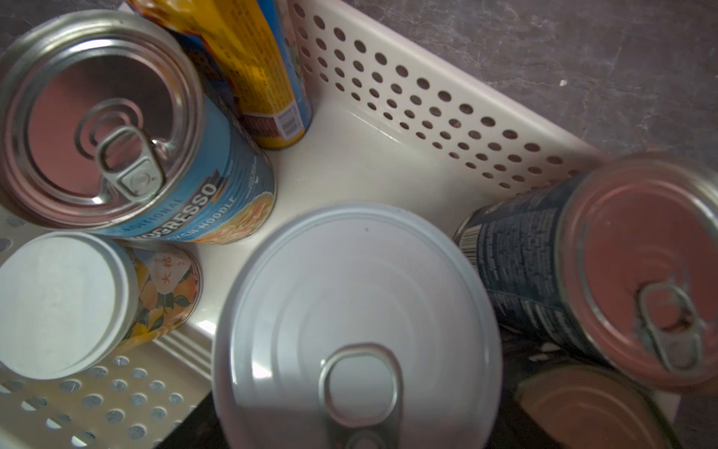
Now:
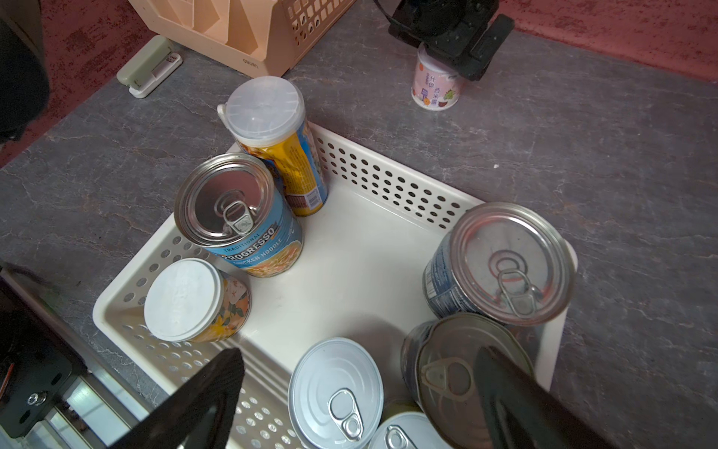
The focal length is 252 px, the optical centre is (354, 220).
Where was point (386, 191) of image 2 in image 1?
[409, 115]
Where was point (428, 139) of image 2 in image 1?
[468, 30]
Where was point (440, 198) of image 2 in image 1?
[508, 133]
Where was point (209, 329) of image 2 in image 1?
[122, 345]
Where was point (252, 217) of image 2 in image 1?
[161, 165]
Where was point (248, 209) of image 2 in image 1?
[149, 146]
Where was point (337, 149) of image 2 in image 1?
[330, 31]
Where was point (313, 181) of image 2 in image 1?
[287, 90]
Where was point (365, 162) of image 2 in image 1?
[381, 58]
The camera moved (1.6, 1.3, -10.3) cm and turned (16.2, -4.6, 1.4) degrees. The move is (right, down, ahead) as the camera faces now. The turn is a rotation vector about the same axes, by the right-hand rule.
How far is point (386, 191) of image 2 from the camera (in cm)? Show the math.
Same point in image 1: (409, 115)
Lens distortion: small, but non-square pixels can throw off triangulation
Estimated depth: about 29.8 cm
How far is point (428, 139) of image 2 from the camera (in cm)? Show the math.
Same point in image 1: (468, 30)
Lens distortion: small, but non-square pixels can throw off triangulation
Estimated depth: about 36.8 cm
